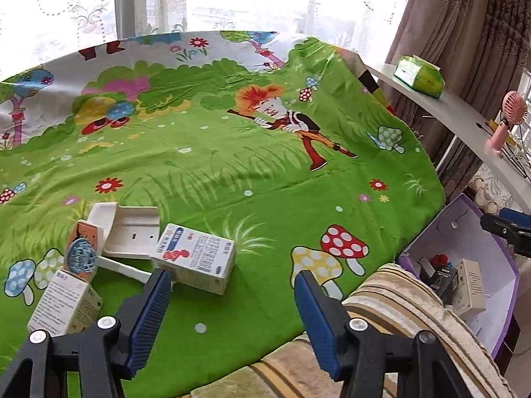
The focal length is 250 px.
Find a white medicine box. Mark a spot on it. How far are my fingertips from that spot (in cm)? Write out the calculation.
Where the fingertips would meet: pixel (230, 273), depth ≈ 13.1 cm
White medicine box: pixel (194, 258), depth ≈ 21.1 cm
Forward = object depth - fingertip depth = 21.1 - 13.1 = 8.0 cm
Right of the fingertips ≈ -3.1 cm
Down from the fingertips ≈ 0.9 cm
Total distance = √(forward² + right² + down²) = √(8.0² + (-3.1)² + 0.9²) = 8.6 cm
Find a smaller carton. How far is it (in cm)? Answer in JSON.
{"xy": [65, 302], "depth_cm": 16.7}
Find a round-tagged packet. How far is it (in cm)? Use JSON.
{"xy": [84, 251], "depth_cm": 19.2}
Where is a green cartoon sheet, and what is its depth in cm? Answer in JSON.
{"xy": [215, 169], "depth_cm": 34.5}
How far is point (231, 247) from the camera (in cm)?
22.0
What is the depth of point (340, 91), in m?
0.444
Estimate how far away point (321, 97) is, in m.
0.441
